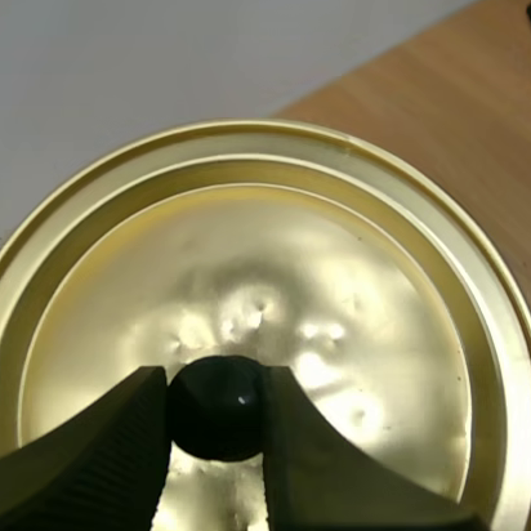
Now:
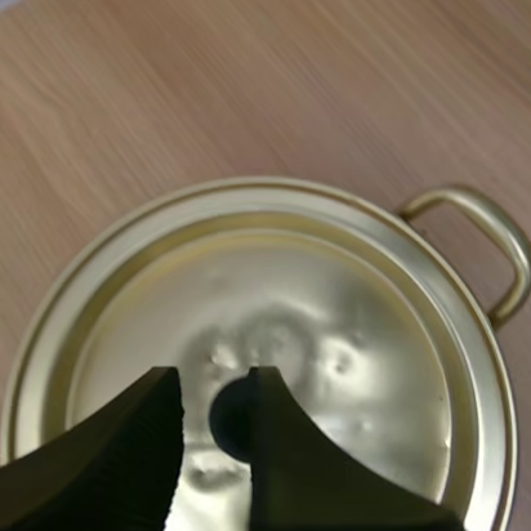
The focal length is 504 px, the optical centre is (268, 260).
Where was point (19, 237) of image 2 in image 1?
hidden
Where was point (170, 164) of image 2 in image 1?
hidden
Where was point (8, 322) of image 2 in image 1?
hidden
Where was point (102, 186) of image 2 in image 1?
hidden
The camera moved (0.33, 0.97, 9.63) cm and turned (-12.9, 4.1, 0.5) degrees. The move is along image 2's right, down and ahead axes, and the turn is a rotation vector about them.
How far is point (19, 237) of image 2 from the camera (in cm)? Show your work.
Same point in image 1: hidden, so can't triangulate
Depth ≈ 27.0 cm
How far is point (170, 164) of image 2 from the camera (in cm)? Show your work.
Same point in image 1: hidden, so can't triangulate
Depth ≈ 28.0 cm
